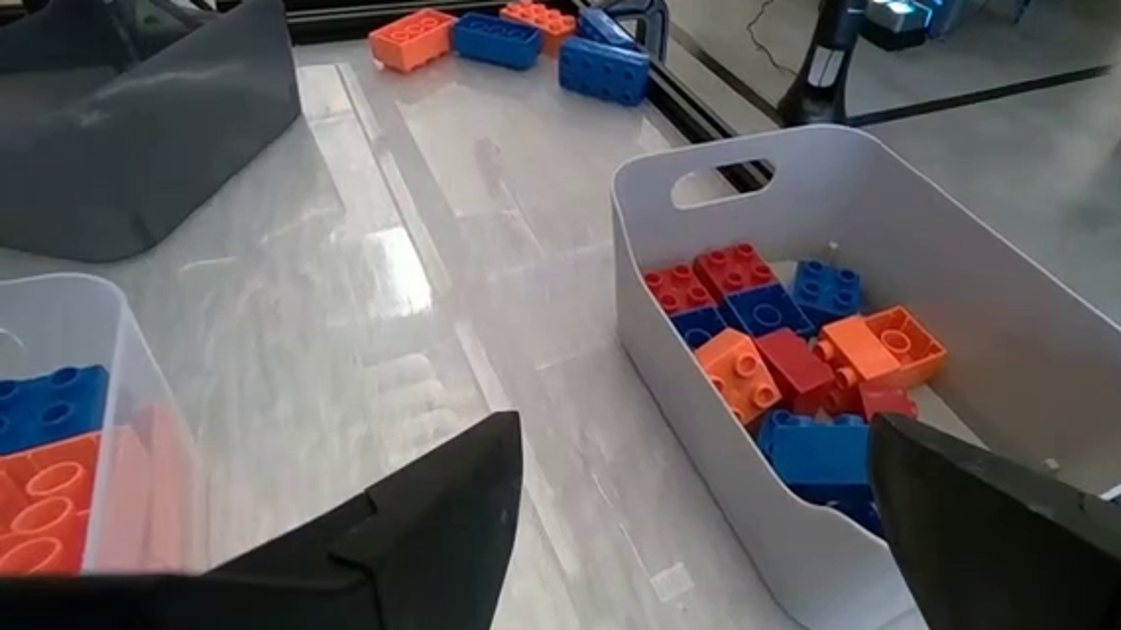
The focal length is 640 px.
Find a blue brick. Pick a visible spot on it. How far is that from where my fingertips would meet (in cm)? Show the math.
Where the fingertips would meet: at (689, 447), depth ≈ 10.9 cm
Blue brick: at (500, 42), depth ≈ 48.0 cm
Ahead = object depth - fingertip depth = 48.0 - 10.9 = 37.1 cm
Right of the fingertips ≈ -10.7 cm
Down from the fingertips ≈ -24.2 cm
Straight-line distance = √(ahead² + right² + down²) = √(37.1² + (-10.7)² + (-24.2)²) = 45.6 cm
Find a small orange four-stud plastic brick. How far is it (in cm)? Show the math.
Position in the image: (408, 42)
Edge pixels: (377, 58), (452, 20)
Size in the image = √((452 - 377)² + (58 - 20)²) = 84 px
Real size ≈ 6.5 cm
Depth = focal length × real size / size in the image = 640 × 6.5 / 84 = 49.5 cm
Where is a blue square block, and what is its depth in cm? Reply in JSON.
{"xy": [54, 402], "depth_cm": 20.5}
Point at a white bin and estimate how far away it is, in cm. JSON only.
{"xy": [1064, 396], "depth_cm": 24.3}
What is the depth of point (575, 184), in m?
0.397
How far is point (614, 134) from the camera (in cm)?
44.1
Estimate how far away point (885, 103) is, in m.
2.364
